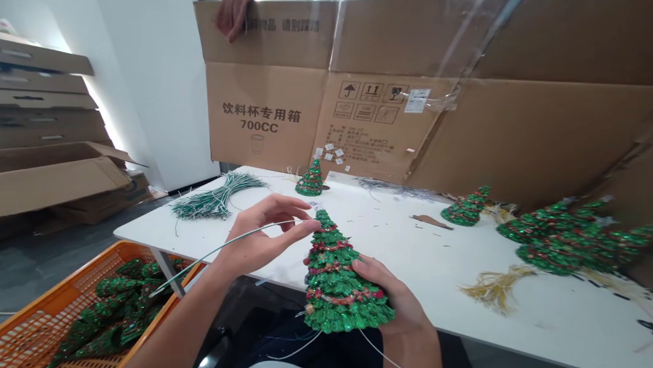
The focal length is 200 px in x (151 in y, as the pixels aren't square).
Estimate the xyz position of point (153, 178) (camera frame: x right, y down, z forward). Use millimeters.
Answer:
(-1548, -65, 1611)

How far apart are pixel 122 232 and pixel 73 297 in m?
0.696

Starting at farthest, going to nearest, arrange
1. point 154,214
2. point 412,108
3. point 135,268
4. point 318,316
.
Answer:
point 135,268 → point 412,108 → point 154,214 → point 318,316

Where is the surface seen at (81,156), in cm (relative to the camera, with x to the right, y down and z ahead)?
(-175.0, -26.3, 122.5)

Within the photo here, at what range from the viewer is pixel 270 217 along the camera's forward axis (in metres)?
0.286

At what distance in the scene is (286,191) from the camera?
73.1 centimetres

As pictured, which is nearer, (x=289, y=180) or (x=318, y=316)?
(x=318, y=316)

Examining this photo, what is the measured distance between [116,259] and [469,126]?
1.556 metres

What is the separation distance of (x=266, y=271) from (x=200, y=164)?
1795mm

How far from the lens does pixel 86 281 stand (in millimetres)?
646

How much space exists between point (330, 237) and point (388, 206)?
1.743 ft

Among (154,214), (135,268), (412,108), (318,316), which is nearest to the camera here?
(318,316)

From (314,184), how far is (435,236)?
41.1 cm

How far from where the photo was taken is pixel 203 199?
1.699ft

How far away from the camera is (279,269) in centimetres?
36.9

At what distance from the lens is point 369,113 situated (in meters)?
0.736

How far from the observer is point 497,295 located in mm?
429

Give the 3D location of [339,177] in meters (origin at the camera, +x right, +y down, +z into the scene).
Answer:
(0.054, -0.037, 0.939)

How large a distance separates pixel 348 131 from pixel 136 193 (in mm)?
1724

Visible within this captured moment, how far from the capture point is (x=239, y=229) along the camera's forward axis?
0.729 ft

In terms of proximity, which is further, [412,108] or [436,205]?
[436,205]

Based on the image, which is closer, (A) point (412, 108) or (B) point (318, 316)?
(B) point (318, 316)

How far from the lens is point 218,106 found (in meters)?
0.788
